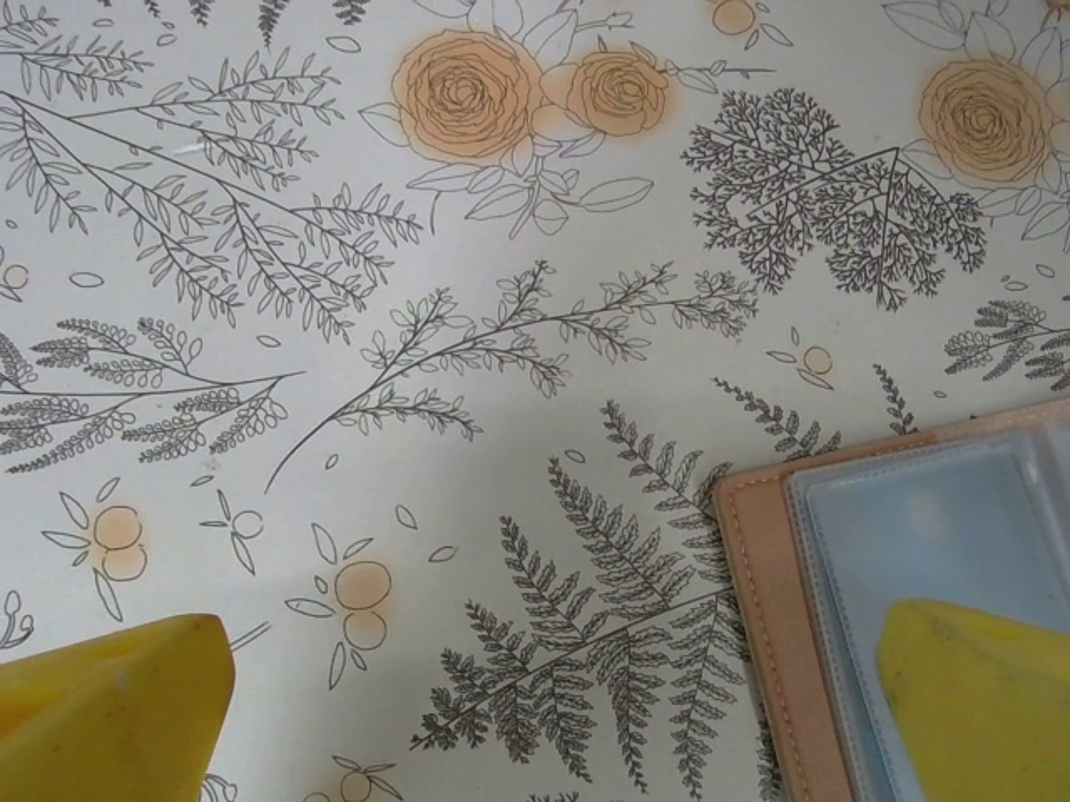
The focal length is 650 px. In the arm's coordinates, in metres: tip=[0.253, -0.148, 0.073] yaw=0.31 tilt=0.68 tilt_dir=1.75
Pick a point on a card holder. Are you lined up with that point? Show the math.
Card holder: at (963, 522)
Spot straight below the gripper: (526, 604)
Error right in the image: about 0.104 m
Error up in the image: about 0.018 m
Image right, in the arm's axes = (cos(yaw), sin(yaw)) = (cos(0.31), sin(0.31)) = (0.952, 0.305)
Image up, in the arm's axes = (-sin(yaw), cos(yaw)) = (-0.305, 0.952)
Move = error right * image right + error up * image up = 0.104 * (0.952, 0.305) + 0.018 * (-0.305, 0.952) = (0.094, 0.049) m
Target = tip + move = (0.253, -0.148) + (0.094, 0.049) = (0.347, -0.099) m
Distance to move = sqrt(0.094^2 + 0.049^2) = 0.106 m
Lined up (within 0.02 m)? 0.106 >= 0.02, so no
